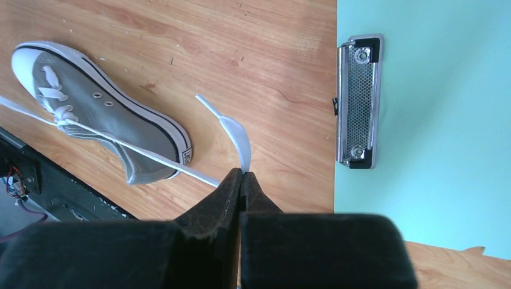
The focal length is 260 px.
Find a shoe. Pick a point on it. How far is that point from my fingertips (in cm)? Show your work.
Where the fingertips would meet: at (242, 174), depth ≈ 14.9 cm
Shoe: at (66, 82), depth ≈ 26.4 cm
Forward = object depth - fingertip depth = 26.4 - 14.9 = 11.5 cm
Right of the fingertips ≈ -18.6 cm
Down from the fingertips ≈ -8.0 cm
Total distance = √(forward² + right² + down²) = √(11.5² + (-18.6)² + (-8.0)²) = 23.3 cm
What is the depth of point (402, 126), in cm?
18.5
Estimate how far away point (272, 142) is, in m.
0.239
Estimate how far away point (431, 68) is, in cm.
16.8
